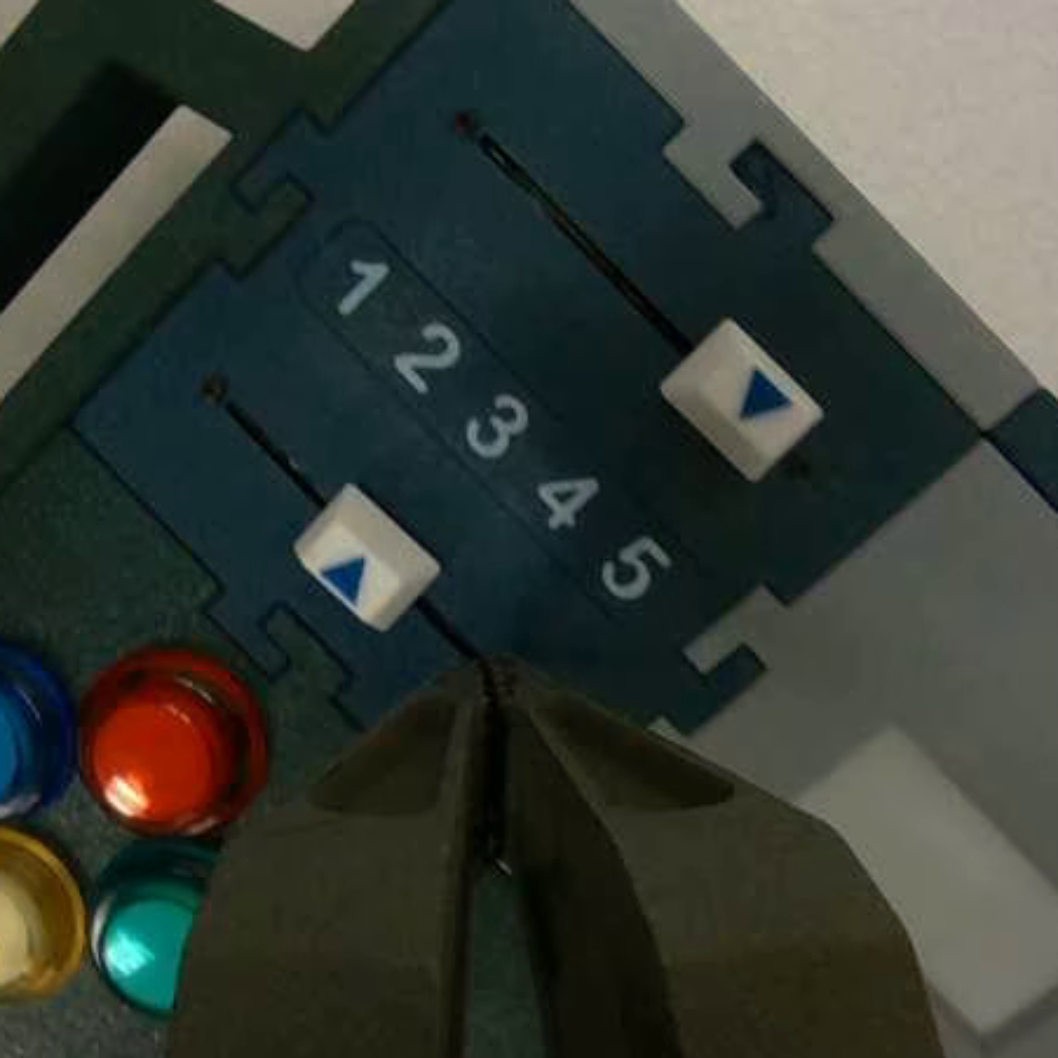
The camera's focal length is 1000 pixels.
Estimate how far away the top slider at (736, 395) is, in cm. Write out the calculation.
Real size ≈ 1.9 cm
Edges: (692, 352), (792, 451)
Apparent size = √((792 − 692)² + (451 − 352)²) = 141 px
Distance from the camera = focal length × real size / apparent size = 1000 × 1.9 / 141 = 13.5 cm
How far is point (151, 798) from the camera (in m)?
0.16
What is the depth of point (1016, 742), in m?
0.15
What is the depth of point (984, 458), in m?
0.14
